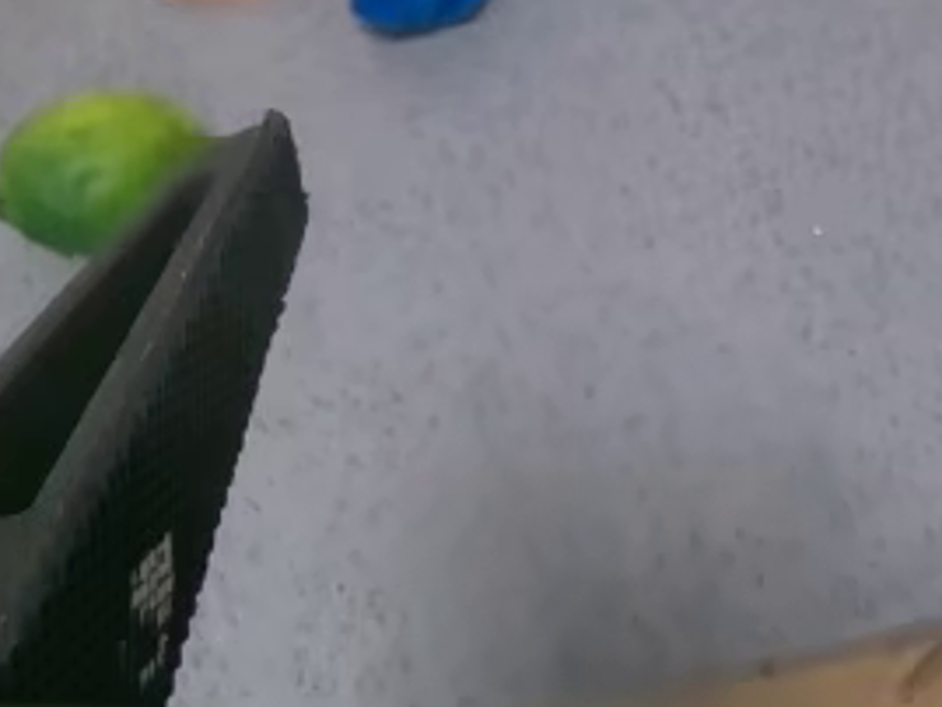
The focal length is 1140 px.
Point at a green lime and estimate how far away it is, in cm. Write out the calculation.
Position in the image: (99, 148)
Opposite edges: (15, 228), (152, 98)
Span in the image = √((152 - 15)² + (228 - 98)²) = 189 px
Physical span ≈ 7.6 cm
Distance from the camera = focal length · physical span / span in the image = 1140 · 7.6 / 189 = 45.8 cm
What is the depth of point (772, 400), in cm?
45.8
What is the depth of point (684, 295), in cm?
48.6
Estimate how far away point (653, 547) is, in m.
0.42
